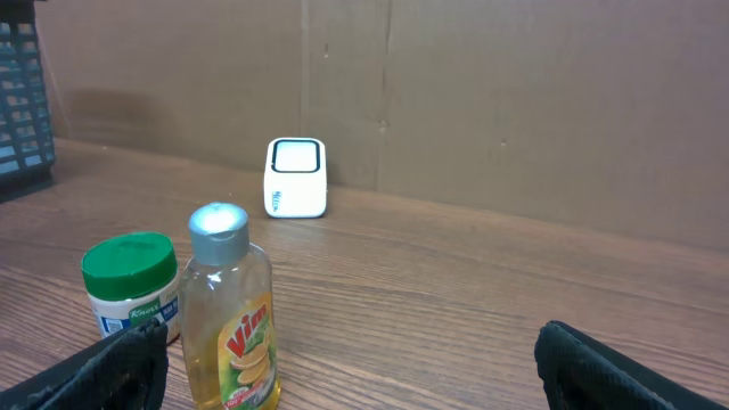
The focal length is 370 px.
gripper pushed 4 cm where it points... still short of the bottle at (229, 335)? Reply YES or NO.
YES
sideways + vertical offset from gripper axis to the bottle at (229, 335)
left by 7.9 cm, down by 9.0 cm
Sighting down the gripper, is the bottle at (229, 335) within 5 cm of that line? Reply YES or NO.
NO
